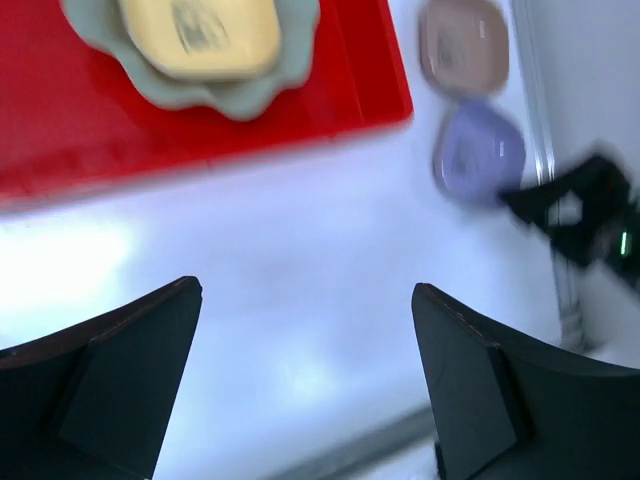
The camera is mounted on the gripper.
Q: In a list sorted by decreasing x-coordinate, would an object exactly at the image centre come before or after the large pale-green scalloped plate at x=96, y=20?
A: before
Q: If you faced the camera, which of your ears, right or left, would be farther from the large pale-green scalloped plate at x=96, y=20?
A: left
